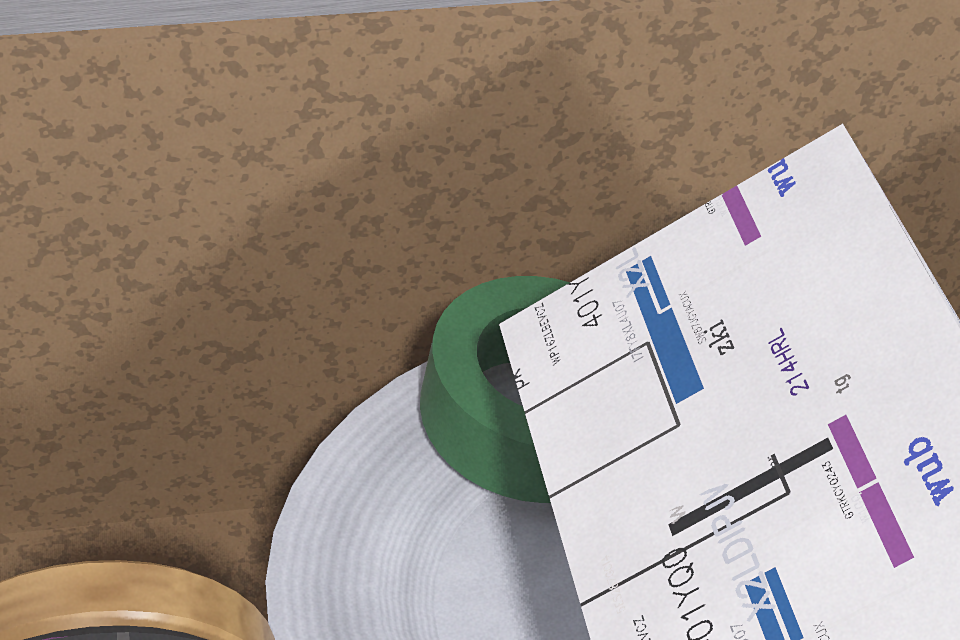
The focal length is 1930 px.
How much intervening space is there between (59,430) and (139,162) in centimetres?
9.5

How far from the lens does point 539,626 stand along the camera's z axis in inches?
16.20

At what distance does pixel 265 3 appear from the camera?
720mm

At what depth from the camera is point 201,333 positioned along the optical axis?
500 mm

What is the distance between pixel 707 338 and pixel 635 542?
0.141 ft

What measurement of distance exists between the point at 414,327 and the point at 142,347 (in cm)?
7.1

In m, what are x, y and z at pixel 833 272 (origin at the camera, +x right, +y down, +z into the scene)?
(0.063, -0.008, 0.343)

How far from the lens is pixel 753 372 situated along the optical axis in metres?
0.338

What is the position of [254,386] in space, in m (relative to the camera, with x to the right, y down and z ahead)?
(-0.060, 0.018, 0.517)

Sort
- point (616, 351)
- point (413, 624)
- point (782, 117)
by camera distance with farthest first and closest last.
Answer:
point (782, 117), point (413, 624), point (616, 351)

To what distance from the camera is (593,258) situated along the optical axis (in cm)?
50.6

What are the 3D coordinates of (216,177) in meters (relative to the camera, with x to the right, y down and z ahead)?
(-0.063, -0.034, 0.463)

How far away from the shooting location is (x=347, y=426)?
443 millimetres

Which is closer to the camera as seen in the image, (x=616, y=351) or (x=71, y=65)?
(x=616, y=351)

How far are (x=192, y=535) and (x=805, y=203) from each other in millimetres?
249

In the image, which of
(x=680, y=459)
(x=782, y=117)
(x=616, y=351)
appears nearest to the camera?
(x=680, y=459)

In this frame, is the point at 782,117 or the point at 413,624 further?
the point at 782,117

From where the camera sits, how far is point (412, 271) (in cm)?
49.7

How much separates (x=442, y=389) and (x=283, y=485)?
138 millimetres

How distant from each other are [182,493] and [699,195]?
16.8 centimetres

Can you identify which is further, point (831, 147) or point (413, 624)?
point (413, 624)

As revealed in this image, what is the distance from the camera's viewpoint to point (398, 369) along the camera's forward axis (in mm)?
523

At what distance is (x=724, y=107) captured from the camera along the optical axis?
0.476 meters
